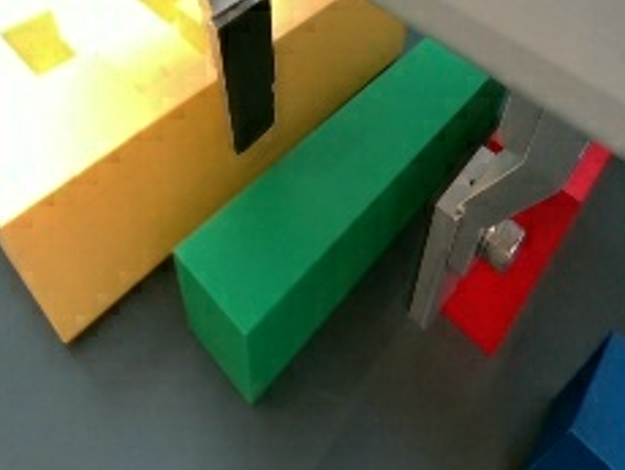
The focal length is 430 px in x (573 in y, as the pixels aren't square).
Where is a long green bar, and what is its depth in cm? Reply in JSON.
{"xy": [270, 267], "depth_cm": 14.2}
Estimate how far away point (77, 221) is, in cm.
14.2
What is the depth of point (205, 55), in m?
0.175
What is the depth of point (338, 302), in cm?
18.1
